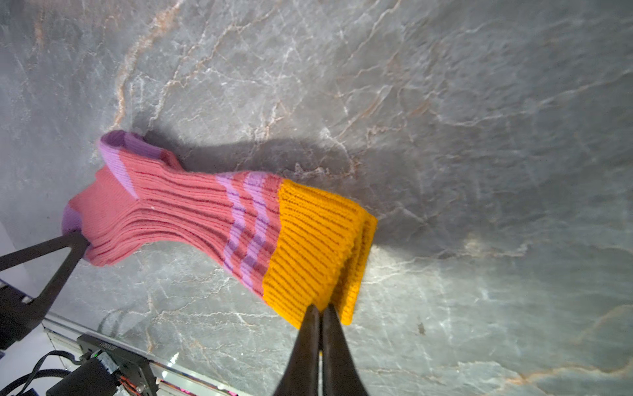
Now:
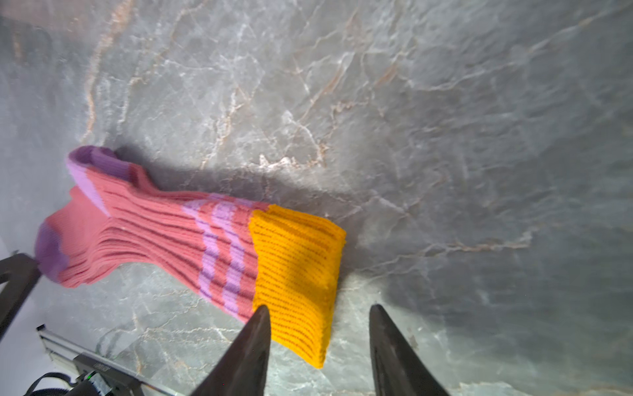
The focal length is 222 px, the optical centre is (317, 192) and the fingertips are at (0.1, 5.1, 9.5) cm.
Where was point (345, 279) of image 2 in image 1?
[366, 274]
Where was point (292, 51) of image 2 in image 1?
[335, 77]
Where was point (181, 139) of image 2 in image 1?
[217, 141]
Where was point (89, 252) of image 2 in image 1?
[113, 233]
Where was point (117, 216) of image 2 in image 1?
[147, 197]
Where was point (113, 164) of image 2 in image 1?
[146, 149]
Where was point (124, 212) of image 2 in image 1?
[154, 192]
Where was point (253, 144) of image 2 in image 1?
[289, 153]
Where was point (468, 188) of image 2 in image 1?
[480, 206]
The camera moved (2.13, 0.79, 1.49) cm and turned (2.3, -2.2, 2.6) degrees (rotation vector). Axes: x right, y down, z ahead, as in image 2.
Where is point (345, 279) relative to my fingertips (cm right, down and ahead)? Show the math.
In image 1: (366, 274)
Lens distortion: small
With the camera's turn undone = (366, 274) rotated by (-2.3, 2.2, -2.6) degrees = (380, 283)
Shift in x = 380 − 345 = 35 px
Pixels from centre = 380 − 317 = 63 px
Depth = (focal length × move right − pixels from centre × move ahead) ÷ shift = (222 × 2.13 − 63 × 1.49) ÷ 35 = (472.86 − 93.87) ÷ 35 = 378.99 ÷ 35 = 10.8 cm
Right of the camera ≈ 1.4 cm
Down from the camera ≈ 3.9 cm
Offset = (right, down, depth) − fingertips = (1.4, 3.9, 10.8) − (0.1, 5.1, 9.5) = (1.3, -1.2, 1.3) cm
If I closed now, would that point be between the fingertips? no
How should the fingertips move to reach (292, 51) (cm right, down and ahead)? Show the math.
In image 1: (335, 77)
Lens distortion: small
With the camera's turn undone = (335, 77) rotated by (-2.3, 2.2, -2.6) degrees = (338, 87)
Shift in x = 338 − 292 = 46 px
Pixels from centre = 338 − 317 = 21 px
Depth = (focal length × move right − pixels from centre × move ahead) ÷ shift = (222 × 2.13 − 21 × 1.49) ÷ 46 = (472.86 − 31.29) ÷ 46 = 441.57 ÷ 46 = 9.6 cm
Right of the camera ≈ -1.1 cm
Down from the camera ≈ -5.7 cm
Offset = (right, down, depth) − fingertips = (-1.1, -5.7, 9.6) − (0.1, 5.1, 9.5) = (-1.2, -10.8, 0.1) cm
If I closed now, would that point be between the fingertips? no
